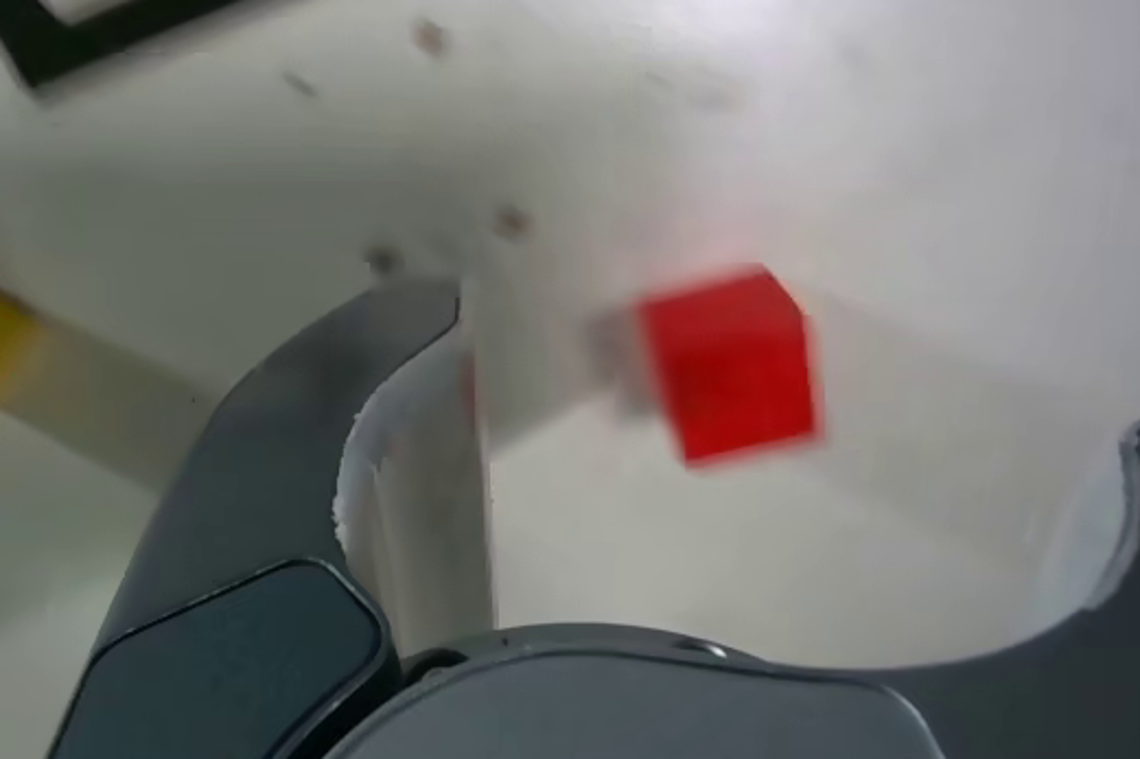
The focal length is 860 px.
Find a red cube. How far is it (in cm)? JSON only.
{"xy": [725, 340], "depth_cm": 23.7}
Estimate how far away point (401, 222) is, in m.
0.251
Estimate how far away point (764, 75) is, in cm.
23.1
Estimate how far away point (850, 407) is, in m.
0.282
